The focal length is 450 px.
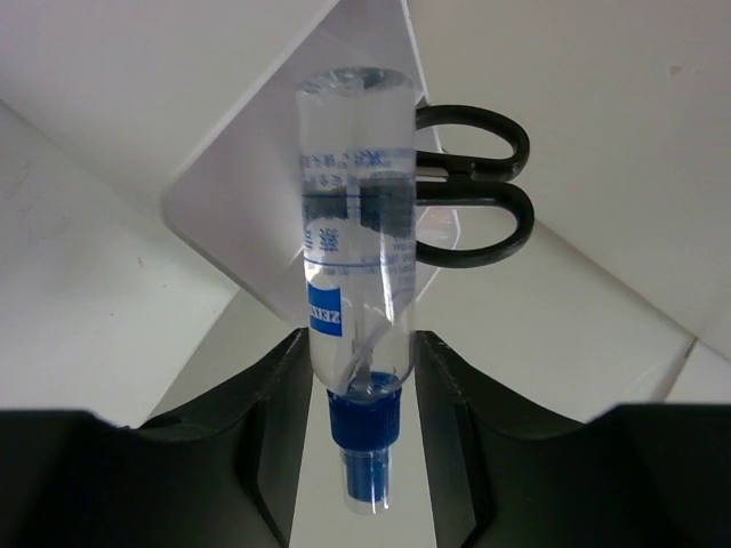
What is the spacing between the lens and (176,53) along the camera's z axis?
0.106m

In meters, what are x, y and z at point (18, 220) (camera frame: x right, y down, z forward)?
(-0.124, -0.019, 0.160)

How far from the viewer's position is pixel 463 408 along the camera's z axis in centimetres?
7.8

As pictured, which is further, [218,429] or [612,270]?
[612,270]

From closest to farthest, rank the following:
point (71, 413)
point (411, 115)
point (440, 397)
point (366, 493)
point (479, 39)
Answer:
point (71, 413)
point (440, 397)
point (411, 115)
point (366, 493)
point (479, 39)

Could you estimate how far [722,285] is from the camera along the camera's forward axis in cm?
38.6

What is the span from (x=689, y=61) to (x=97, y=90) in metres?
0.262

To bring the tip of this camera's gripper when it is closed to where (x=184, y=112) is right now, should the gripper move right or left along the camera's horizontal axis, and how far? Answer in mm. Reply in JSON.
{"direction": "left", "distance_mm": 41}

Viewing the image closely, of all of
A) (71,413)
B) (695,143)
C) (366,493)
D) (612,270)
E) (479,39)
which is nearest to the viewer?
(71,413)

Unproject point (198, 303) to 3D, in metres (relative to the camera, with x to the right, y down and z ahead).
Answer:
(-0.133, 0.025, 0.367)

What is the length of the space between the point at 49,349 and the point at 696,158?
15.17 inches

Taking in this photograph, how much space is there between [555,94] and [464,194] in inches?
8.40

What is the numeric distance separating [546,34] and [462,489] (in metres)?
0.280

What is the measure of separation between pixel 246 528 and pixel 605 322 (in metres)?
0.538

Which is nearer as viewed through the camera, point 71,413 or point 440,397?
point 71,413

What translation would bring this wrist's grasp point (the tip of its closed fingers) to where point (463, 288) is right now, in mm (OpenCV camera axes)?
(119, -2, 379)

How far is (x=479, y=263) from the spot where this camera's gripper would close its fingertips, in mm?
44

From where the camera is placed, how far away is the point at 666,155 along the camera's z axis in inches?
11.45

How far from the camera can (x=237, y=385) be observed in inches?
3.66

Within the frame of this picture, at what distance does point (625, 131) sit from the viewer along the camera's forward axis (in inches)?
11.67

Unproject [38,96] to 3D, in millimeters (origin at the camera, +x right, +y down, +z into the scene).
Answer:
(-82, -45, 113)

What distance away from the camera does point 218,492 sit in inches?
2.22

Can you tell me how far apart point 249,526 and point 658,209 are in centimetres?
38.4

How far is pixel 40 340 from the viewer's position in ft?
0.702

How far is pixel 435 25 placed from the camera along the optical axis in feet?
1.055

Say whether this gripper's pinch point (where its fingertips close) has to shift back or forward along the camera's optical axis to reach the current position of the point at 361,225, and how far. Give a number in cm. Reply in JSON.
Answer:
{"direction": "back", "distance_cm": 3.5}
